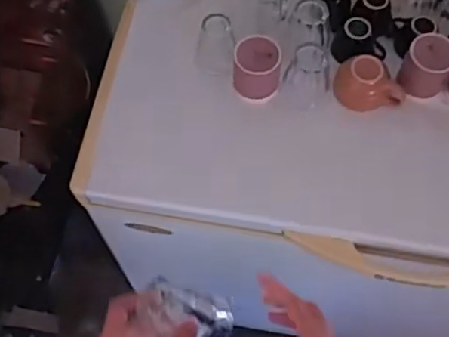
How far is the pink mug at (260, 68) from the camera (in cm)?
85.5
